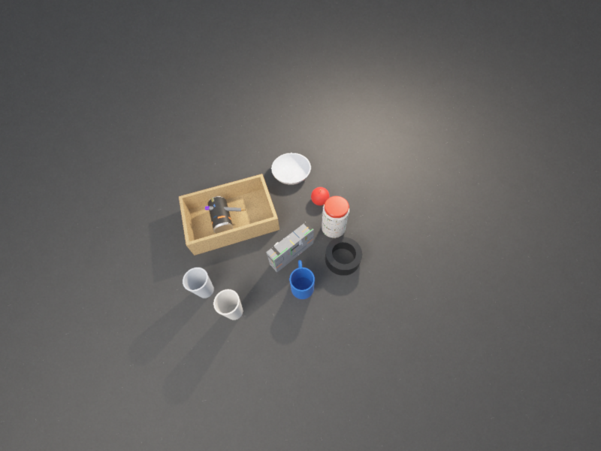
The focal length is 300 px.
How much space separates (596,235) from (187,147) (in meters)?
1.537

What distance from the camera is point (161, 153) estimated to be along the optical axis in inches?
48.73

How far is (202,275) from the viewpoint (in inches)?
35.37

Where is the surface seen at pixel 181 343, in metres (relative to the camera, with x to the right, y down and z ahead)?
(-0.344, 0.340, 0.857)

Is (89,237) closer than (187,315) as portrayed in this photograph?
No

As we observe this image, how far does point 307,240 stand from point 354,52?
1182 mm

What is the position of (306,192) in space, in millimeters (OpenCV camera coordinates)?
(24, -123, 1117)

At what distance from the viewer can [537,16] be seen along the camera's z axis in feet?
5.628

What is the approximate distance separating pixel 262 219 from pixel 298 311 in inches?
13.86

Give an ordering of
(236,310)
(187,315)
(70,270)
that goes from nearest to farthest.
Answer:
1. (236,310)
2. (187,315)
3. (70,270)

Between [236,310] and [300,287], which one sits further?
[300,287]

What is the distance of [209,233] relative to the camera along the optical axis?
1035 millimetres

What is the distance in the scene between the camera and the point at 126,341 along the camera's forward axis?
86.3 centimetres

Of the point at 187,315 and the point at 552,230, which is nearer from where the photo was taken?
the point at 187,315

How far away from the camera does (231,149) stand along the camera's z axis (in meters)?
1.241

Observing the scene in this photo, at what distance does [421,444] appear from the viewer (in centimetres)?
72.4

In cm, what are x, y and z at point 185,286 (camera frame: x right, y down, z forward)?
(-32.6, 17.2, 84.5)

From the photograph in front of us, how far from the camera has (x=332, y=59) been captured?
5.076 ft

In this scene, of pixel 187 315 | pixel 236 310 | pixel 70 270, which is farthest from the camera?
pixel 70 270

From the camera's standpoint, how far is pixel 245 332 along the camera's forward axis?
867 mm

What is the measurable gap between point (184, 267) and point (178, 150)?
0.540m

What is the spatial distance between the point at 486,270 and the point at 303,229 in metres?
0.597

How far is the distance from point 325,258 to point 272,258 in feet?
0.599
